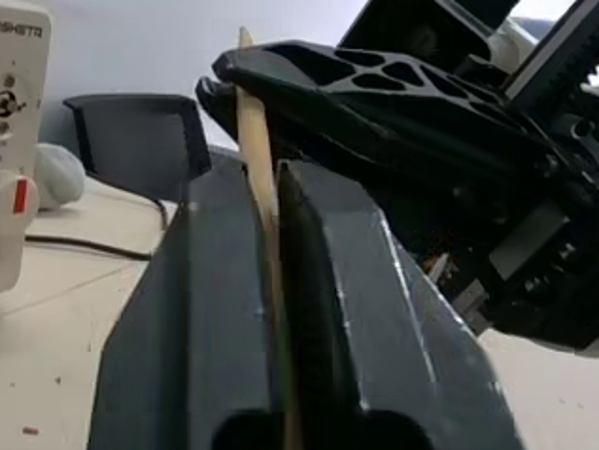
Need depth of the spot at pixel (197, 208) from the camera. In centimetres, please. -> 8 centimetres
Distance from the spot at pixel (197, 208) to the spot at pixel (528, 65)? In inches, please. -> 5 inches
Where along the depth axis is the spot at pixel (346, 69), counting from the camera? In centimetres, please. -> 14 centimetres
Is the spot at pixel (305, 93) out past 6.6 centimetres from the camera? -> yes
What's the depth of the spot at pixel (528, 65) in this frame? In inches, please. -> 7 inches
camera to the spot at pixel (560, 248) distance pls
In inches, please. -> 7 inches
